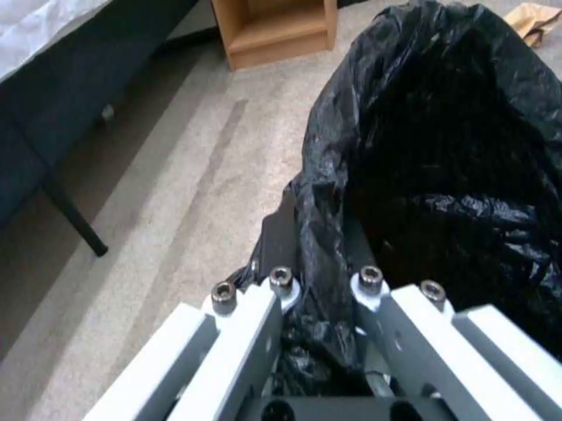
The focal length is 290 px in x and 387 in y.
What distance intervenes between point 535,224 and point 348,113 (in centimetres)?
14.1

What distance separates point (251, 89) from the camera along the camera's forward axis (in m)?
0.972

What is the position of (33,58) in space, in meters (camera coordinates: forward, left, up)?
(0.515, 0.453, 0.209)

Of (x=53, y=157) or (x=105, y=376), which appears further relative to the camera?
(x=53, y=157)

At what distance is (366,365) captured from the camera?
0.096m

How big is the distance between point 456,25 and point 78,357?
0.662m

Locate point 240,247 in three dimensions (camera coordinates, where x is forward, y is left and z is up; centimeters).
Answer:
(57.6, 8.1, -5.6)

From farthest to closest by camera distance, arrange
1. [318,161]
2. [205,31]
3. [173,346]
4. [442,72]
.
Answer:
1. [205,31]
2. [442,72]
3. [318,161]
4. [173,346]

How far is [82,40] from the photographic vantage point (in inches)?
23.96

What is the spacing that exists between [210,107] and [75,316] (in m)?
0.609

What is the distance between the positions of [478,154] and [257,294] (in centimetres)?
16.0

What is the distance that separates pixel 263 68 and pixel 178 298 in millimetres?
734

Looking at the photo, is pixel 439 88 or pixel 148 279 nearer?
pixel 439 88

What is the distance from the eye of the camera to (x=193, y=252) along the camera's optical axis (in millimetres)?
601

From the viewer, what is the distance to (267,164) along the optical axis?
712 millimetres

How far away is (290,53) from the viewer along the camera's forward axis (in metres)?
1.033

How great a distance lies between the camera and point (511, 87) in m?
0.151

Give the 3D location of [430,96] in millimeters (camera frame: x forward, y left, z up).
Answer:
(160, -85, 48)

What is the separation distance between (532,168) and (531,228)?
3.0 cm

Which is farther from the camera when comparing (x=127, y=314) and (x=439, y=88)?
(x=127, y=314)

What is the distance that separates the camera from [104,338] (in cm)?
53.3

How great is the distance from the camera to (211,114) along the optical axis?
946 millimetres

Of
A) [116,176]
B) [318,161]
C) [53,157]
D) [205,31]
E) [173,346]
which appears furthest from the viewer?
[205,31]
